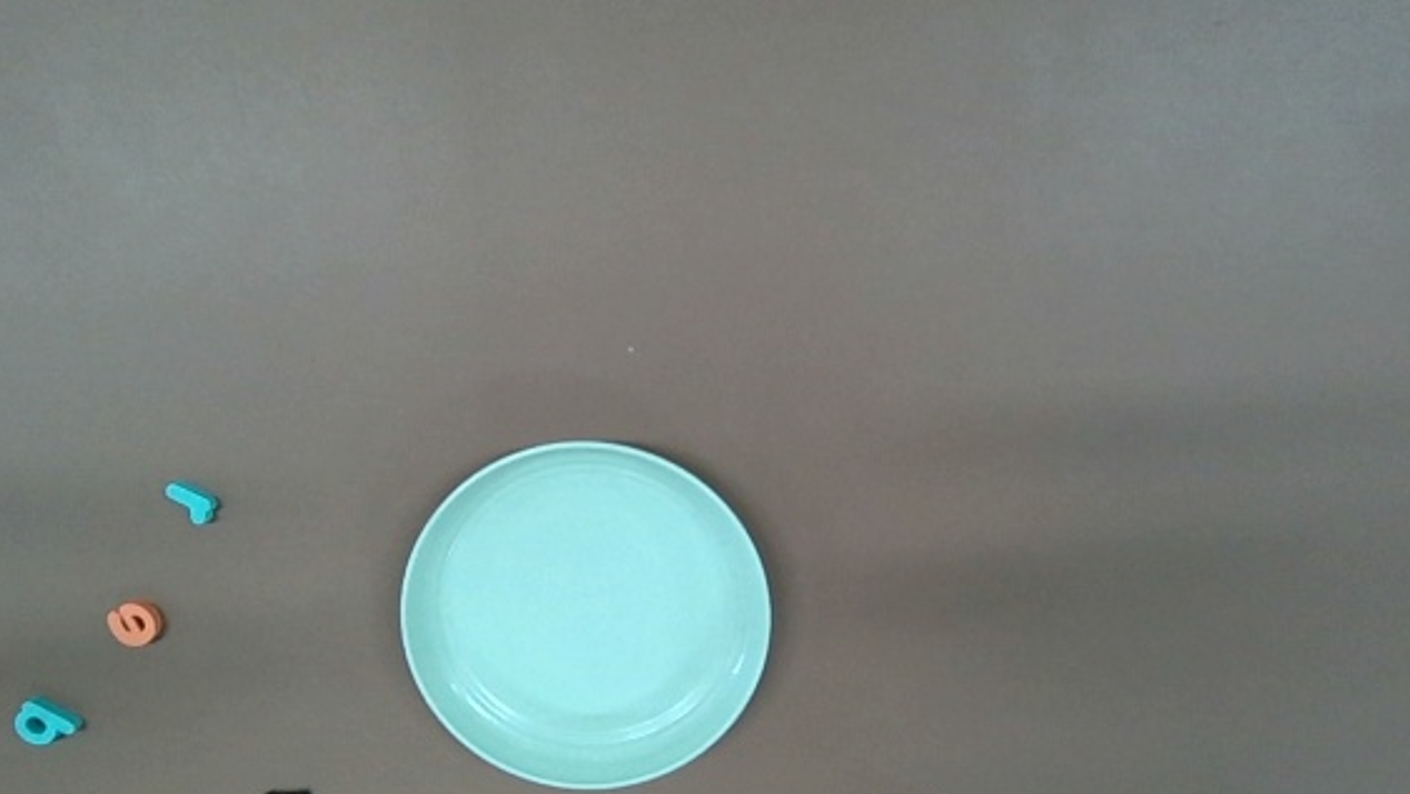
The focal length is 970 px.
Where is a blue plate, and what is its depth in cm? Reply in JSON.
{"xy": [584, 599], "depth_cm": 53.8}
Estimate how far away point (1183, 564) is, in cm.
53.1
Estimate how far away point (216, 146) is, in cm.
49.1
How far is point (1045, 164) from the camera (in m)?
0.487
